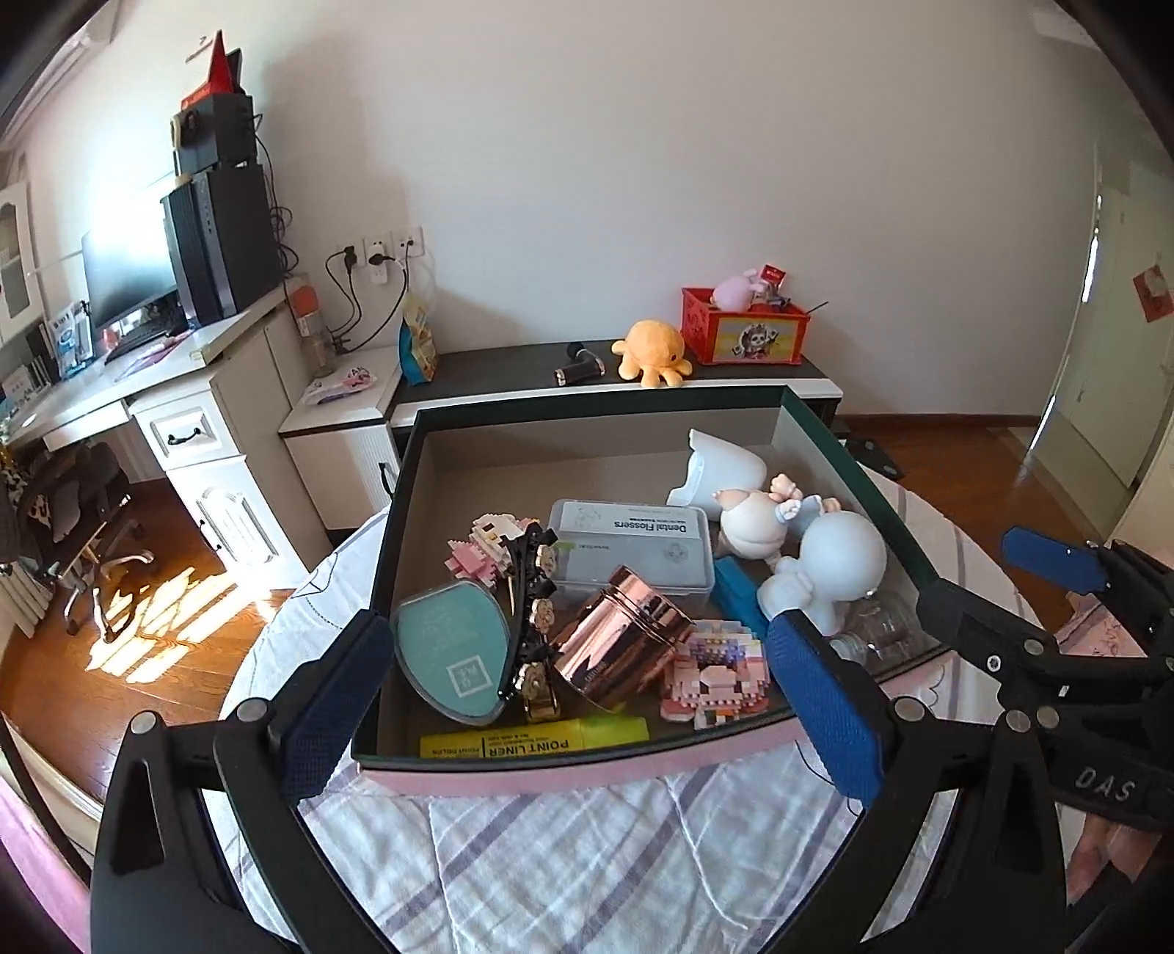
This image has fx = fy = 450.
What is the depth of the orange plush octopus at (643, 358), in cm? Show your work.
True span ≈ 17.5 cm
Edge pixels: (617, 366), (684, 346)
Span in the image = √((684 - 617)² + (366 - 346)²) = 70 px
Distance from the camera = focal length × true span / span in the image = 450 × 17.5 / 70 = 112.5 cm
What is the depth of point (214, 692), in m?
0.81
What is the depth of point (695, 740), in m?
0.14
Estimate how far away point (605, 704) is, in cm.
17.2
